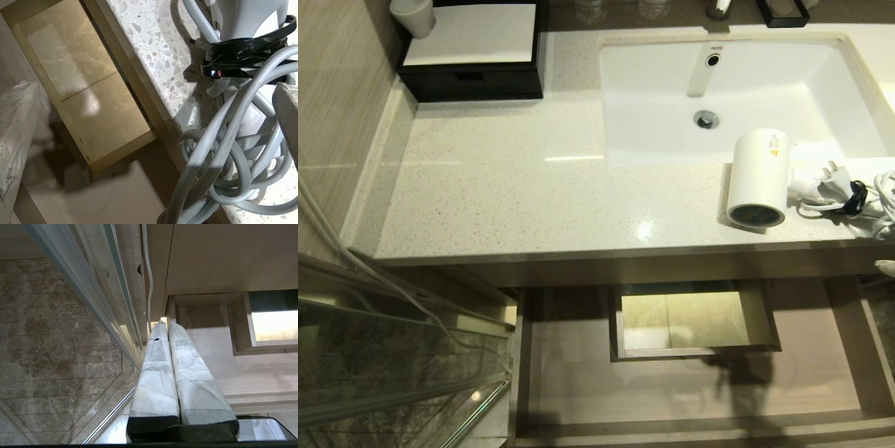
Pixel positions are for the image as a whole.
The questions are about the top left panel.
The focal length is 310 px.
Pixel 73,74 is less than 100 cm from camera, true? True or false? true
